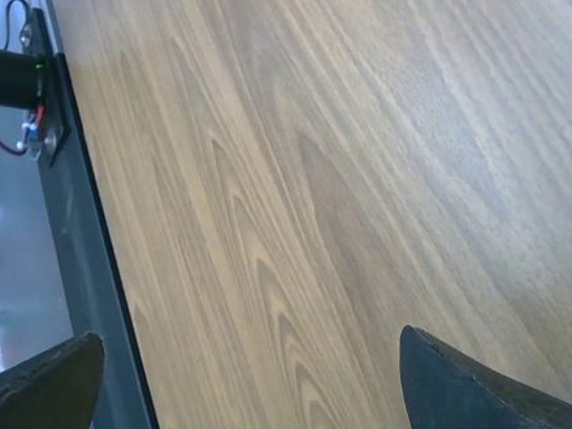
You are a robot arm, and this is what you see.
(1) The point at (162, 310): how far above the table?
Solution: 0.0 inches
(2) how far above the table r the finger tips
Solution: 3.8 inches
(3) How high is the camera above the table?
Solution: 7.3 inches
